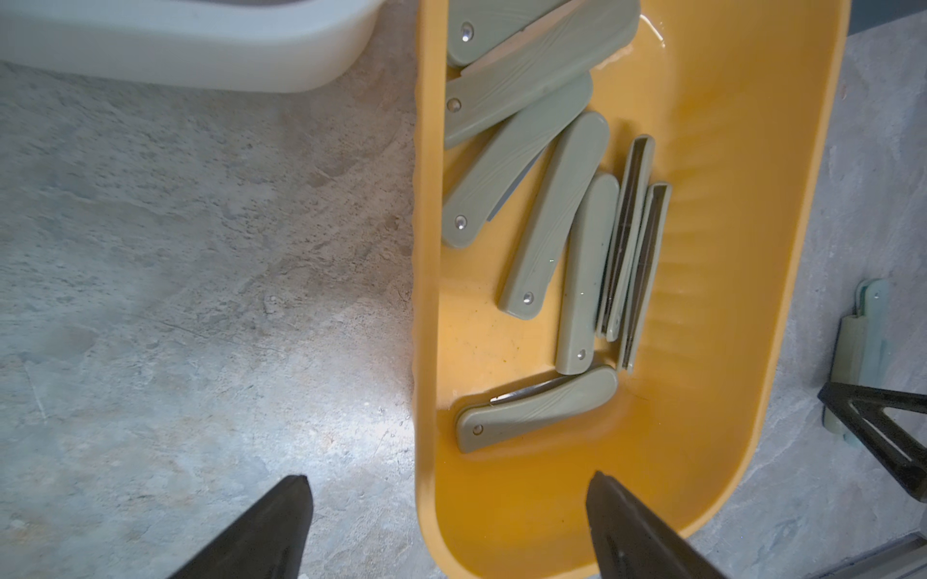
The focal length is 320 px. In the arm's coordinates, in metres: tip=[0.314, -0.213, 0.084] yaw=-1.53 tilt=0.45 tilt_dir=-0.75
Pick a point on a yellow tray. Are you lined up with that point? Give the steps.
Yellow tray: pixel (722, 81)
Going straight down, the gripper lands at: (405, 387)
Error right in the picture ≈ 0.151 m
Error up in the picture ≈ 0.140 m
Picture right, in the arm's axes = (cos(yaw), sin(yaw)) = (cos(-1.53), sin(-1.53)) = (0.041, -0.999)
Picture up, in the arm's axes = (-sin(yaw), cos(yaw)) = (0.999, 0.041)
Move = error right * picture right + error up * picture up = 0.151 * (0.041, -0.999) + 0.140 * (0.999, 0.041) = (0.146, -0.145) m
New position = tip + move = (0.314, -0.213) + (0.146, -0.145) = (0.460, -0.358) m
Length of the move = sqrt(0.146^2 + (-0.145)^2) = 0.206 m
Lined up (within 0.02 m)? 0.206 >= 0.02, so no
